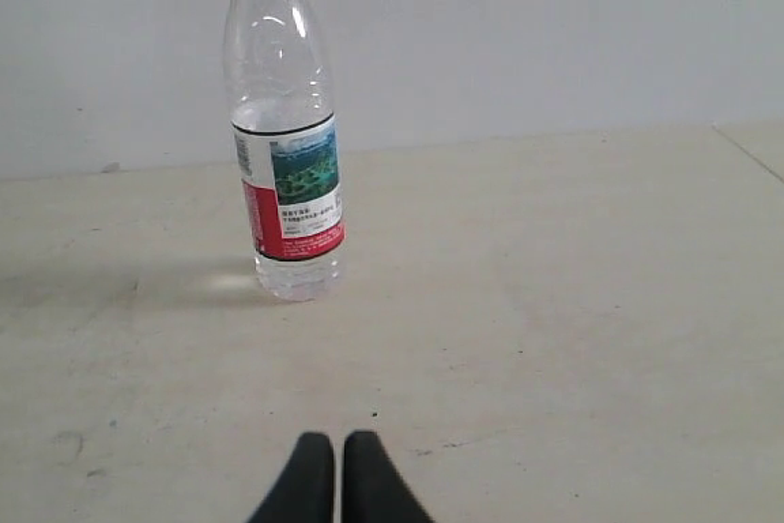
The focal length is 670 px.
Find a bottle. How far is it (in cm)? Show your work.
Position in the image: (276, 78)
Opposite edges: (237, 154), (335, 143)
Size in pixels = sqrt((335 - 237)^2 + (154 - 143)^2) = 99 px
Real size: about 6.3 cm
Distance from the camera = focal length * real size / size in pixels = 670 * 6.3 / 99 = 42.6 cm
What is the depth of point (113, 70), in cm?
62.2
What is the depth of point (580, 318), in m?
0.431
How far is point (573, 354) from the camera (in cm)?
40.2
